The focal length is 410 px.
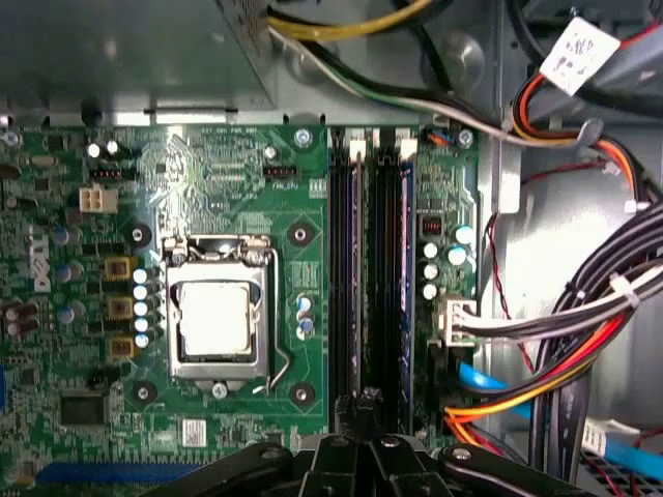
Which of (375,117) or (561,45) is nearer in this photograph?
(561,45)

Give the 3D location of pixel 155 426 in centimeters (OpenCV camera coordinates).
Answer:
(-8.4, 8.3, 19.5)

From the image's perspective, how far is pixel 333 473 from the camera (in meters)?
0.090

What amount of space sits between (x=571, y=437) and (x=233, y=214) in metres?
0.157

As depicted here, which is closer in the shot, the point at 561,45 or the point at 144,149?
the point at 561,45

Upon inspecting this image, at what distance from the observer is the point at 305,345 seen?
0.629 feet

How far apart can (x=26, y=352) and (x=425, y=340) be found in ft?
0.618

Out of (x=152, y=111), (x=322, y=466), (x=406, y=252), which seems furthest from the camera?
(x=152, y=111)

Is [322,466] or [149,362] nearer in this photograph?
[322,466]

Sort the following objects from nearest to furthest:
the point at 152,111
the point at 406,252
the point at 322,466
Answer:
the point at 322,466 < the point at 406,252 < the point at 152,111

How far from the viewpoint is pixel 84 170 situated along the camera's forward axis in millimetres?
187

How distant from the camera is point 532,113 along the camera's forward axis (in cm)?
15.8

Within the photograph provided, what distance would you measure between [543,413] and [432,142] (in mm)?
118

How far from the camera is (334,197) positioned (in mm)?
184

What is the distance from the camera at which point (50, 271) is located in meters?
0.191

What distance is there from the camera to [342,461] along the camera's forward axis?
9.6cm

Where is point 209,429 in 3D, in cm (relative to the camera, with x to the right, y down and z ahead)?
(-5.8, 8.4, 19.5)

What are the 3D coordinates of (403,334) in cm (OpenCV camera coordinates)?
(3.1, 3.4, 17.4)

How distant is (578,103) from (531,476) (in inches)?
4.59

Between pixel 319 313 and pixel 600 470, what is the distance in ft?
0.427

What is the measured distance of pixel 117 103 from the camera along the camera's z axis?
0.180m

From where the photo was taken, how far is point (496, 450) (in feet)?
0.515

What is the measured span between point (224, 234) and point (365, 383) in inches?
3.70
